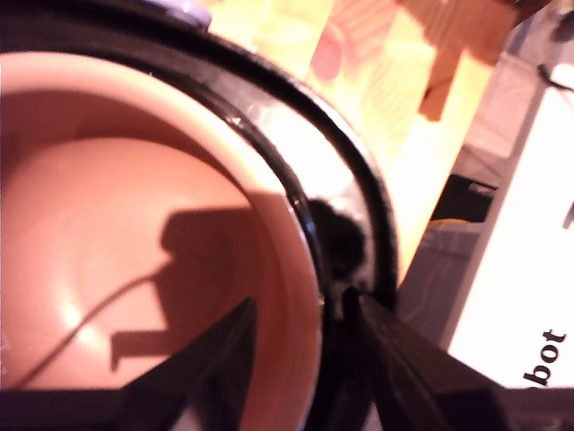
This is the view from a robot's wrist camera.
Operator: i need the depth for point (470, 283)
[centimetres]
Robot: Approx. 34.3 centimetres
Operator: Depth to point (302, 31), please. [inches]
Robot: Approx. 13.3 inches
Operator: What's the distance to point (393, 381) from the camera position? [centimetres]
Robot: Approx. 9.7 centimetres
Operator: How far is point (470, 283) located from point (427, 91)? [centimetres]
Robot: Approx. 16.5 centimetres
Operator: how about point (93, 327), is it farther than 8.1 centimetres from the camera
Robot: Yes
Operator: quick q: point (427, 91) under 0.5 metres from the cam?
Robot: Yes
